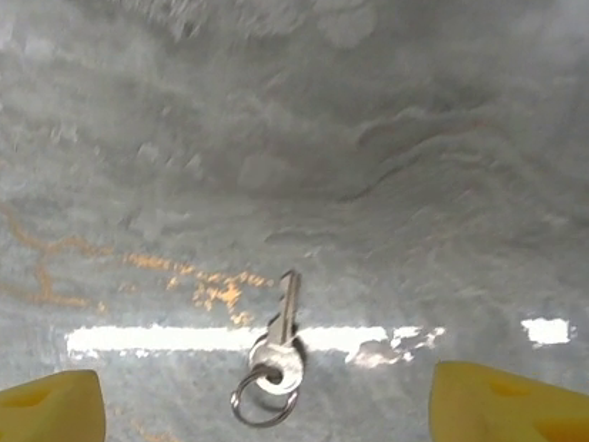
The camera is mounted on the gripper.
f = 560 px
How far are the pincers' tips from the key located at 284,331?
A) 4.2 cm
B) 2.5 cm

A

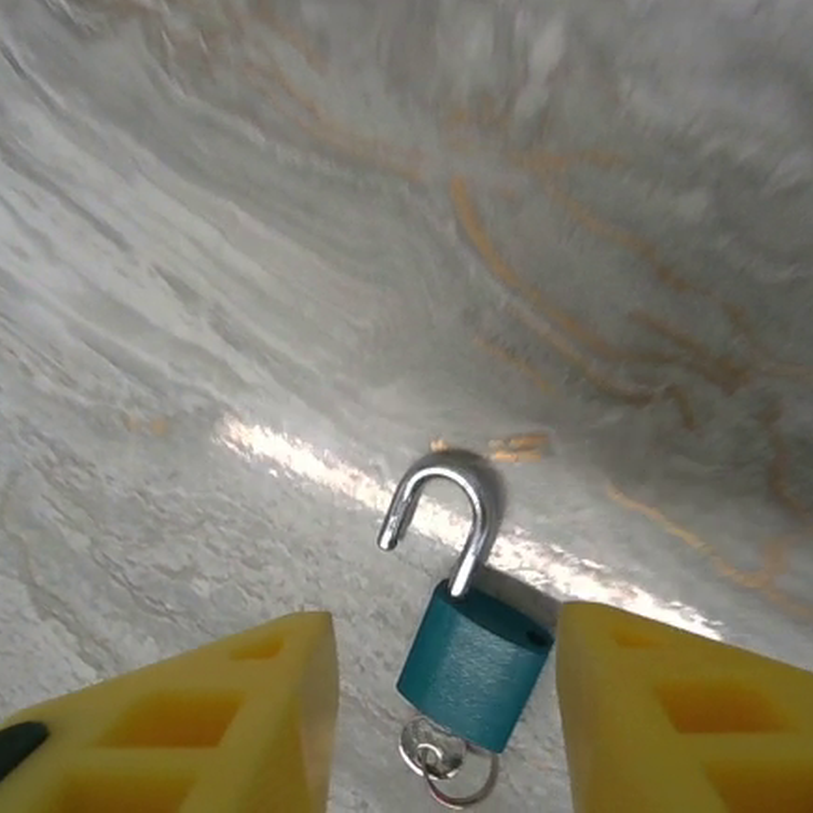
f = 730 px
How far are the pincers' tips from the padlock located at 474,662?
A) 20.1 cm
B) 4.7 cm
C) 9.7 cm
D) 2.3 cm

B

